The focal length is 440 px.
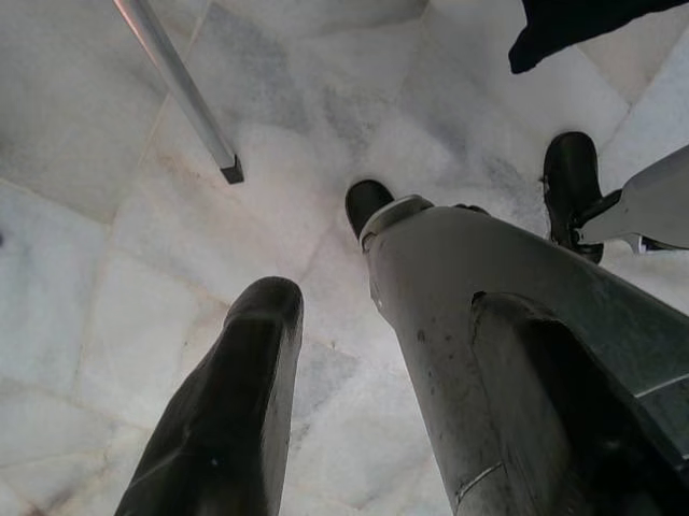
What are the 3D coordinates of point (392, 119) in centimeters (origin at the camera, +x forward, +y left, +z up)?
(59.1, -6.1, 19.1)

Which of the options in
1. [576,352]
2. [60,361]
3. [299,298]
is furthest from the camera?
[60,361]

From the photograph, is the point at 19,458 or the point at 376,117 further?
the point at 19,458

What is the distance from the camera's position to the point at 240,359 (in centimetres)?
6.5

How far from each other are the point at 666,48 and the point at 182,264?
2.398 ft

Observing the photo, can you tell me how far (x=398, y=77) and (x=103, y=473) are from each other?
75.9cm

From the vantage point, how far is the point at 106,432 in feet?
2.24

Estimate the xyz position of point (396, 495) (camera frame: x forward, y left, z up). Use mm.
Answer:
(716, -81, -390)

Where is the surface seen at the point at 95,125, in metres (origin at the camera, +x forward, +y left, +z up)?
(0.586, 0.343, 0.183)

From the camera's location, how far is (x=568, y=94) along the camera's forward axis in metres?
0.59

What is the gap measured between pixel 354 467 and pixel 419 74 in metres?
0.60

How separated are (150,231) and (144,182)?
70 millimetres

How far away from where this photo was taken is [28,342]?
25.54 inches

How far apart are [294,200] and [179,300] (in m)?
0.23

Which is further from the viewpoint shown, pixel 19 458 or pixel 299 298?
pixel 19 458

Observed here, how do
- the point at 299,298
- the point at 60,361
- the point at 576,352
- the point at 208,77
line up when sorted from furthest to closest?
1. the point at 60,361
2. the point at 208,77
3. the point at 299,298
4. the point at 576,352

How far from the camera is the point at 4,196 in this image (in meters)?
0.60

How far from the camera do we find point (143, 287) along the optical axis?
633mm

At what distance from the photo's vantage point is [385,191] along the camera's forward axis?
601mm

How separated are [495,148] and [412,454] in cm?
48.9

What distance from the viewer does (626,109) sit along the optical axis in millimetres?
596

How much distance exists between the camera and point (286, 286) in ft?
0.31

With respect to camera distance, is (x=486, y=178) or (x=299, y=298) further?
(x=486, y=178)
